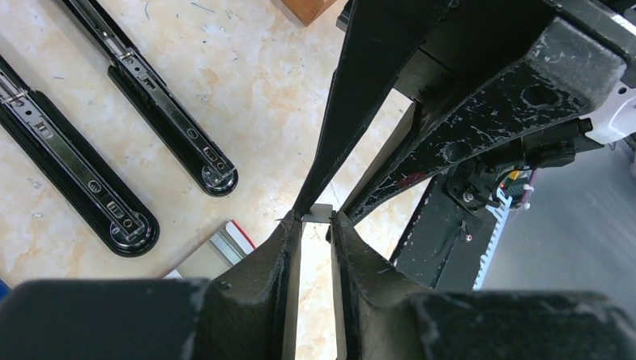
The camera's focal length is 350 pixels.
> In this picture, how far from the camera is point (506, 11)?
3.3 inches
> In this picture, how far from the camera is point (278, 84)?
15.0 inches
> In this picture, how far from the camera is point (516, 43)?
3.6 inches
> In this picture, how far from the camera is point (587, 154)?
24.6 inches
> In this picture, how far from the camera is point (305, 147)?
15.1 inches
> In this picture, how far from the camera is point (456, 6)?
3.6 inches
